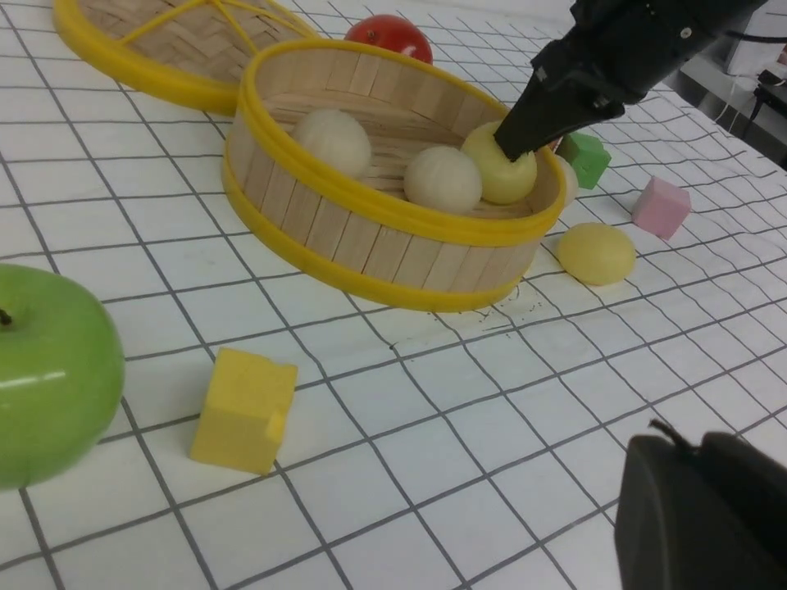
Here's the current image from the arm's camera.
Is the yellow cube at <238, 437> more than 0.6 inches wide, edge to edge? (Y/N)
Y.
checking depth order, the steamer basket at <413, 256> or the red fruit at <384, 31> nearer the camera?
The steamer basket.
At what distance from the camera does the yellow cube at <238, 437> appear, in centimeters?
30 centimeters.
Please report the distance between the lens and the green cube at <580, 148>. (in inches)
24 inches.
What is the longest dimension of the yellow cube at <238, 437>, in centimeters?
5 centimeters.
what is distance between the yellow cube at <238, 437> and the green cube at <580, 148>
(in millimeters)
432 millimeters.
